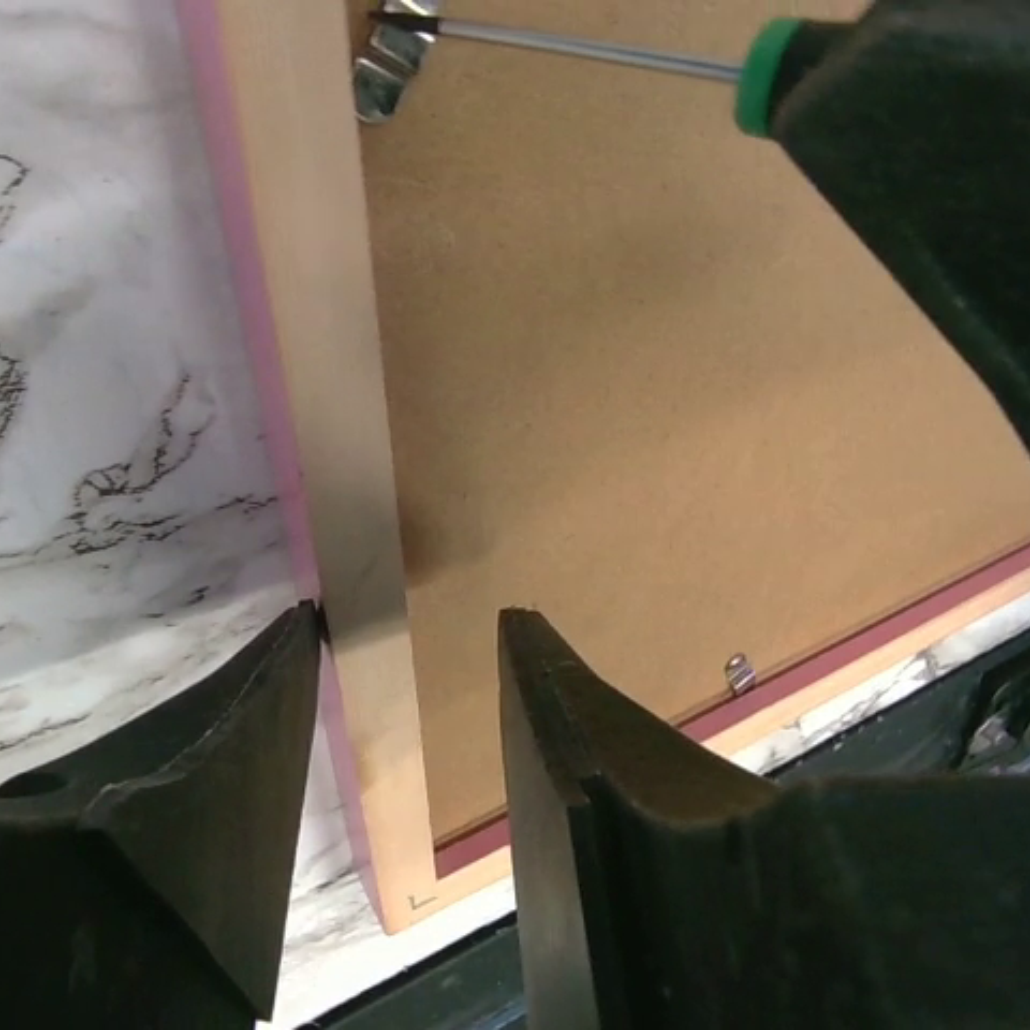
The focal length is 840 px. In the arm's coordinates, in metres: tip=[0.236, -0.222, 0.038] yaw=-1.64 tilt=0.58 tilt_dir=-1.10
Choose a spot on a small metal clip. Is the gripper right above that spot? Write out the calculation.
Small metal clip: at (383, 74)
Going straight down, the gripper lands at: (407, 620)
Offset right in the image ≈ 0.004 m
Offset up in the image ≈ 0.086 m
Image right, in the arm's axes = (cos(yaw), sin(yaw)) = (cos(-1.64), sin(-1.64)) = (-0.069, -0.998)
Image up, in the arm's axes = (-sin(yaw), cos(yaw)) = (0.998, -0.069)
Move = offset right × image right + offset up × image up = 0.004 × (-0.069, -0.998) + 0.086 × (0.998, -0.069) = (0.086, -0.010) m
Goal = tip + move = (0.236, -0.222) + (0.086, -0.010) = (0.322, -0.232) m
Length of the move = √(0.086² + (-0.010)²) = 0.087 m
Lined up (within 0.02 m)? 0.087 ≥ 0.02, so no
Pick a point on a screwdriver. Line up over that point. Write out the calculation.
Screwdriver: at (754, 76)
Going straight down, the gripper lands at: (407, 620)
Offset right in the image ≈ 0.012 m
Offset up in the image ≈ 0.091 m
Image right, in the arm's axes = (cos(yaw), sin(yaw)) = (cos(-1.64), sin(-1.64)) = (-0.069, -0.998)
Image up, in the arm's axes = (-sin(yaw), cos(yaw)) = (0.998, -0.069)
Move = offset right × image right + offset up × image up = 0.012 × (-0.069, -0.998) + 0.091 × (0.998, -0.069) = (0.090, -0.018) m
Goal = tip + move = (0.236, -0.222) + (0.090, -0.018) = (0.326, -0.240) m
Length of the move = √(0.090² + (-0.018)²) = 0.092 m
Lined up before moving (within 0.02 m)? 0.092 ≥ 0.02, so no
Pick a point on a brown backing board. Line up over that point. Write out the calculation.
Brown backing board: at (683, 430)
Going straight down, the gripper lands at: (407, 620)
Offset right in the image ≈ 0.072 m
Offset up in the image ≈ 0.016 m
Image right, in the arm's axes = (cos(yaw), sin(yaw)) = (cos(-1.64), sin(-1.64)) = (-0.069, -0.998)
Image up, in the arm's axes = (-sin(yaw), cos(yaw)) = (0.998, -0.069)
Move = offset right × image right + offset up × image up = 0.072 × (-0.069, -0.998) + 0.016 × (0.998, -0.069) = (0.011, -0.073) m
Goal = tip + move = (0.236, -0.222) + (0.011, -0.073) = (0.247, -0.295) m
Length of the move = √(0.011² + (-0.073)²) = 0.074 m
Lined up before moving (within 0.02 m)? 0.074 ≥ 0.02, so no
